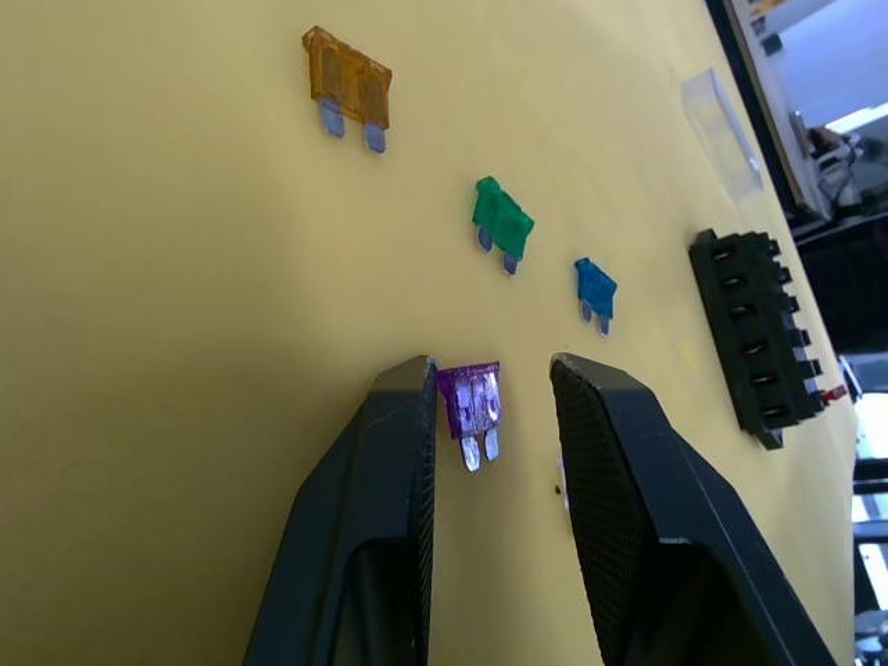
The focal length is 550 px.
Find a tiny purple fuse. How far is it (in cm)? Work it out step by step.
Location: (469, 387)
Edges: (467, 367), (479, 466)
Apparent span = √((479 - 467)² + (466 - 367)²) = 100 px
Physical span ≈ 1.9 cm
Depth = focal length · physical span / apparent span = 550 · 1.9 / 100 = 10.4 cm
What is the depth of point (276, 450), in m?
0.076
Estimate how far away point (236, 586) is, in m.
0.068
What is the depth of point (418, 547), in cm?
6.1
